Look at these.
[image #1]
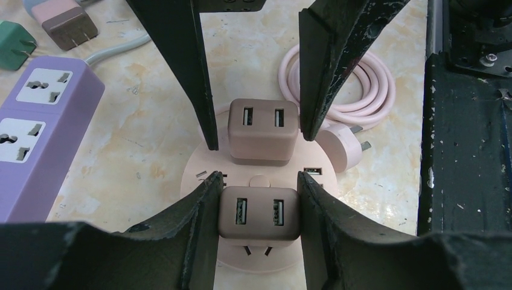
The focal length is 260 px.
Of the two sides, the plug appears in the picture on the left.
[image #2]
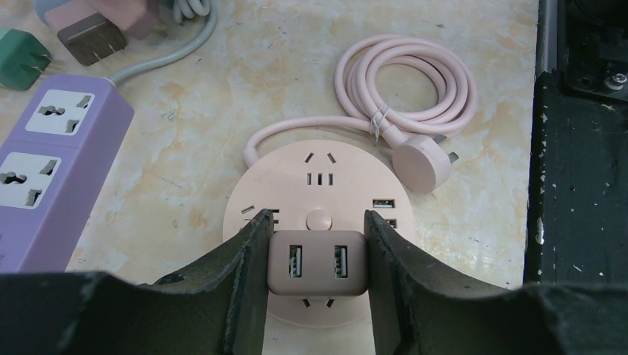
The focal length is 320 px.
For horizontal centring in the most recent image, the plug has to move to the right.
